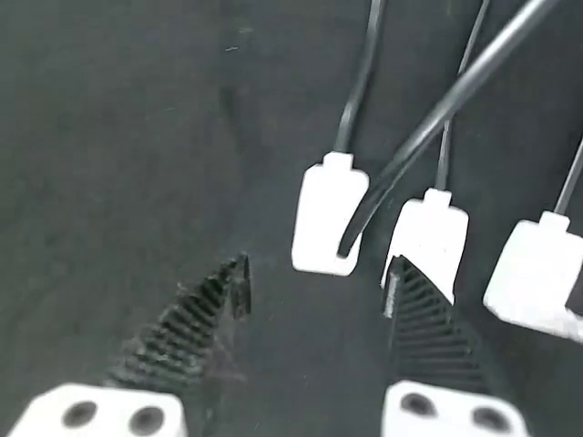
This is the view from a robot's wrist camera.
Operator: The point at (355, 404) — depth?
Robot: approx. 23.4 centimetres
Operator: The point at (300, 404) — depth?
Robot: approx. 23.6 centimetres
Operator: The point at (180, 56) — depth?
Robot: approx. 19.5 centimetres
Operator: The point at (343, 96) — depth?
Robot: approx. 19.8 centimetres
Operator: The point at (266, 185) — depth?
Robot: approx. 20.8 centimetres
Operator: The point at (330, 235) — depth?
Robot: approx. 19.6 centimetres
